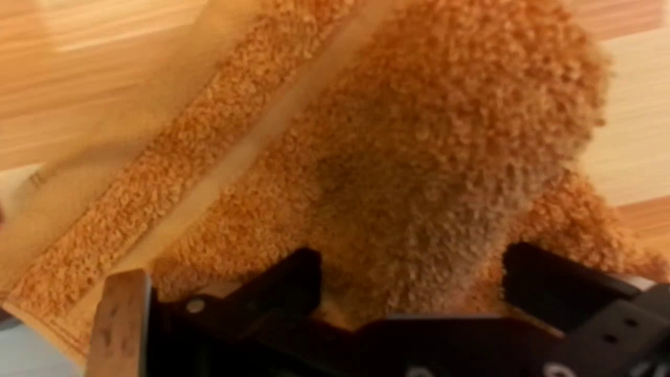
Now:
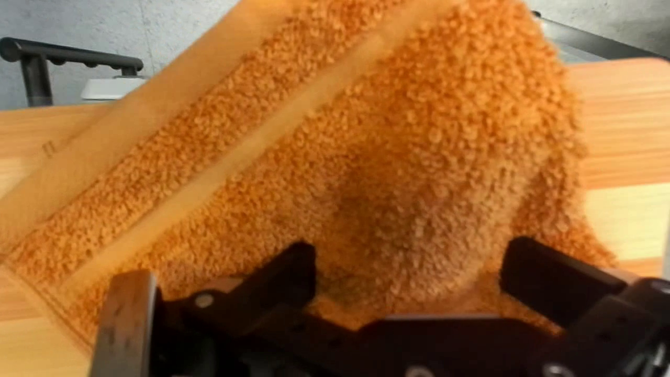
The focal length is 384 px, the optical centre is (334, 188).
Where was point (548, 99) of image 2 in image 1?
moved
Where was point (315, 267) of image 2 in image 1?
moved
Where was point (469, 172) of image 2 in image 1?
moved
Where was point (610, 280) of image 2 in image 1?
on the gripper
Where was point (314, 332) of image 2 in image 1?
on the gripper
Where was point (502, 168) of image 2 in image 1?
moved
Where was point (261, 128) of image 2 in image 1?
moved
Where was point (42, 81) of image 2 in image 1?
out of view
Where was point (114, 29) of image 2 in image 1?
out of view
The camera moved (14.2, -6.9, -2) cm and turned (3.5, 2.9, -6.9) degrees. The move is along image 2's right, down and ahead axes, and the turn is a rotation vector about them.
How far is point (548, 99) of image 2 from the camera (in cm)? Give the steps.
Same point in image 1: it moved, so can't triangulate
Depth by eye ≈ 11.5 cm
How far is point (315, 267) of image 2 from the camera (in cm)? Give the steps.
Same point in image 1: it moved, so can't triangulate
Depth by eye ≈ 12.9 cm
